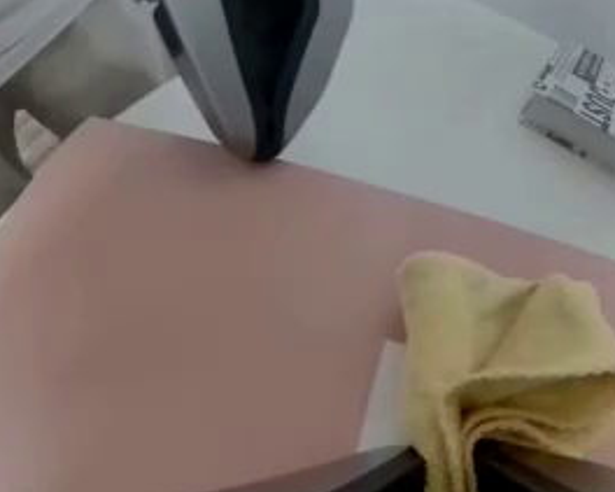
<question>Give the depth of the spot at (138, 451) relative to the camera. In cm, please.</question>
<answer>It's about 11.4 centimeters away.</answer>
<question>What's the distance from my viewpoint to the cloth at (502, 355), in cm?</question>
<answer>10.1 centimeters.</answer>
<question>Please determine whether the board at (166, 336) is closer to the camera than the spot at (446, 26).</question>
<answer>yep</answer>
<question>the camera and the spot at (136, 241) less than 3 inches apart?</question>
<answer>nope</answer>
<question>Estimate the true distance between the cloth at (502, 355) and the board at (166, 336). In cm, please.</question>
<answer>About 12.1 centimeters, straight-line.</answer>
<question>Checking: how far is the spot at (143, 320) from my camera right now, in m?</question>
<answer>It's 0.139 meters away.</answer>
